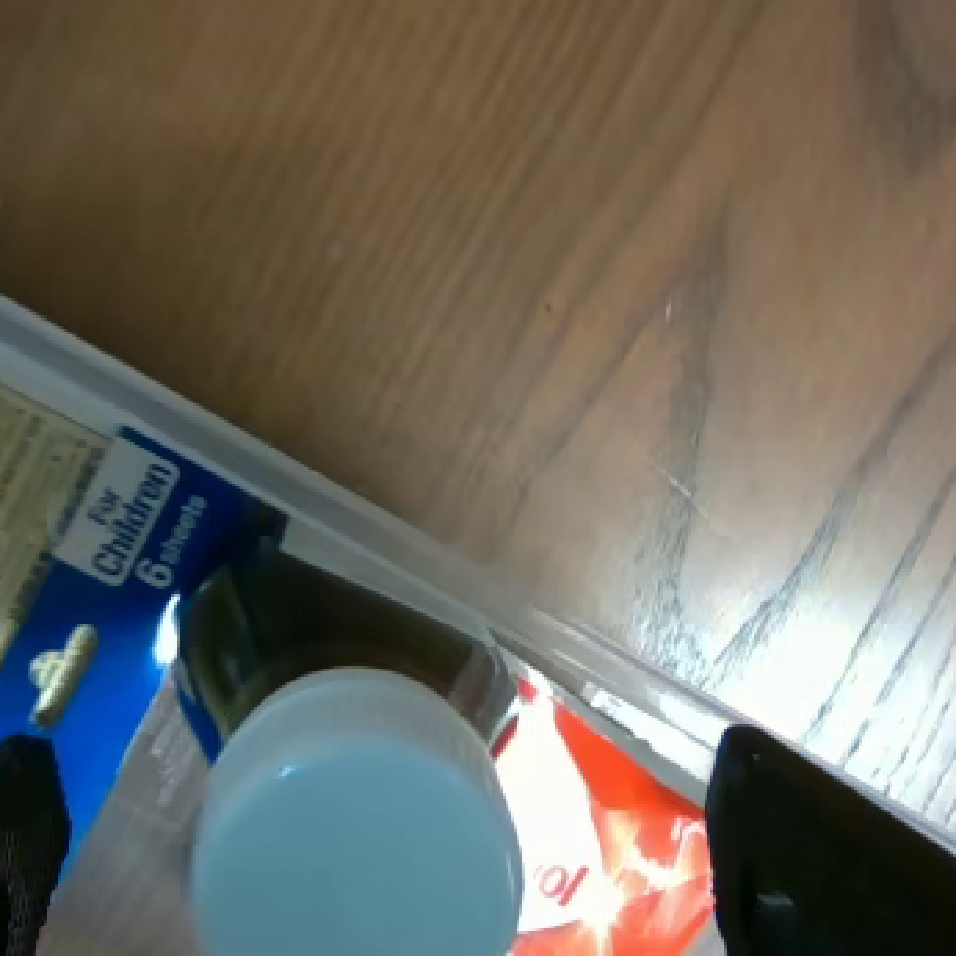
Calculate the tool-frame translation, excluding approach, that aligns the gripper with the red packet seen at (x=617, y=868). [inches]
2.0 right, then 3.0 down
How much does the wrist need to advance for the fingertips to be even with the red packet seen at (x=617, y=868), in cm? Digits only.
5.2
